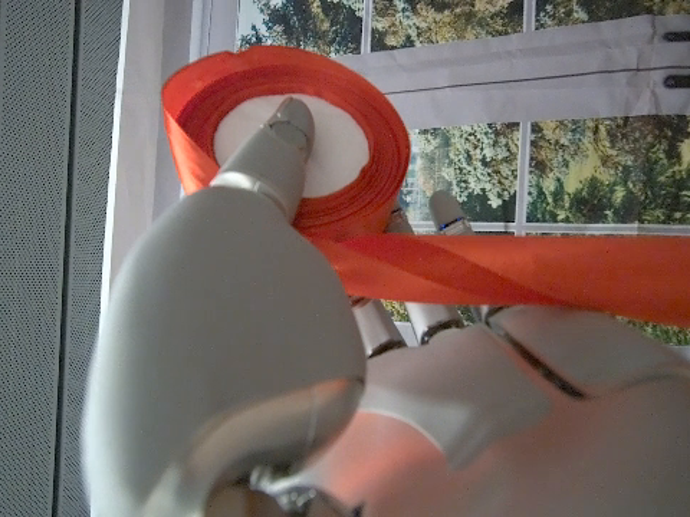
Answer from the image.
**Question:** Q: distance between the surface at <272, 88> and the ribbon roll at <384, 141>?
**Answer:** About 0.049 m.

**Question:** Q: distance between the surface at <76, 267> and the surface at <6, 474>?
**Answer:** About 0.559 m.

**Question:** Q: distance between the surface at <52, 252> and the surface at <278, 308>?
**Answer:** About 1.312 m.

**Question:** Q: distance between the surface at <486, 49> and the surface at <29, 376>?
**Answer:** About 1.361 m.

**Question:** Which one is less deep in the scene, the ribbon roll at <384, 141> or the surface at <76, 267>?
**Answer:** The ribbon roll at <384, 141>.

**Question:** Range to the surface at <272, 88>?
**Answer:** About 0.129 m.

**Question:** Depth reading at the surface at <29, 376>?
**Answer:** About 0.947 m.

**Question:** Tell me: the surface at <6, 474> or the surface at <278, 308>, which is nearer the camera?
**Answer:** The surface at <278, 308>.

